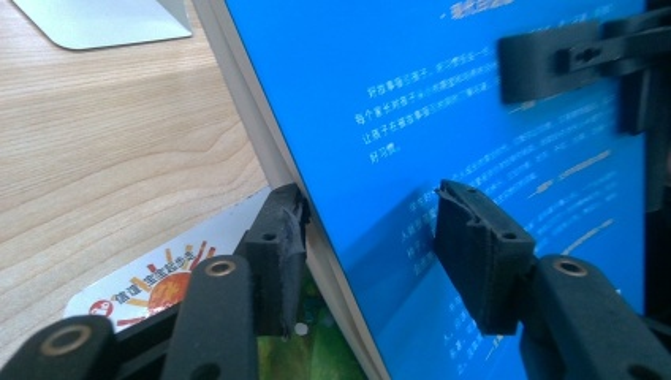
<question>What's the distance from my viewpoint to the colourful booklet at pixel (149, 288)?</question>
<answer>approximately 12.9 cm</answer>
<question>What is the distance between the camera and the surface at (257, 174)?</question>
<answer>approximately 19.9 cm</answer>
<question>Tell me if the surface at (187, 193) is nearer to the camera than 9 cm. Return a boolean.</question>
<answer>false</answer>
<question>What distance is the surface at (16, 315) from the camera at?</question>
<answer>approximately 11.7 cm</answer>
